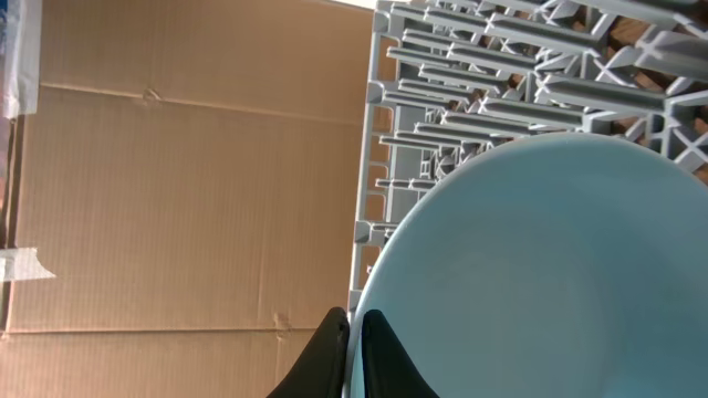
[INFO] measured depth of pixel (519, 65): 12 in
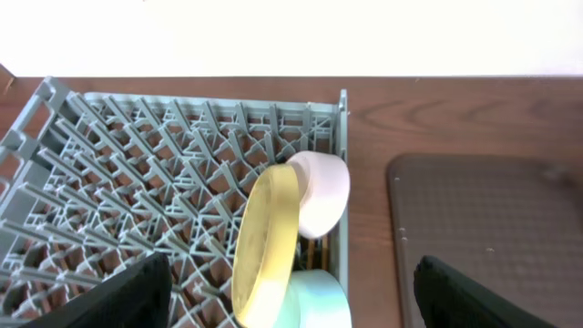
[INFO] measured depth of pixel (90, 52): 22 in
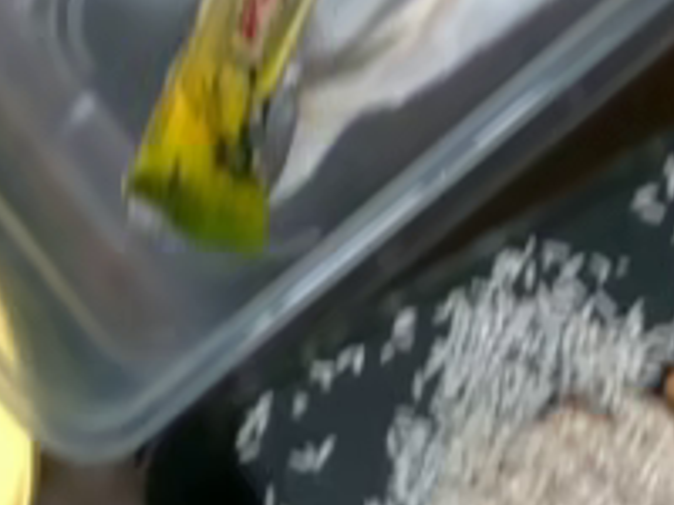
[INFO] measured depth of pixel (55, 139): 12 in
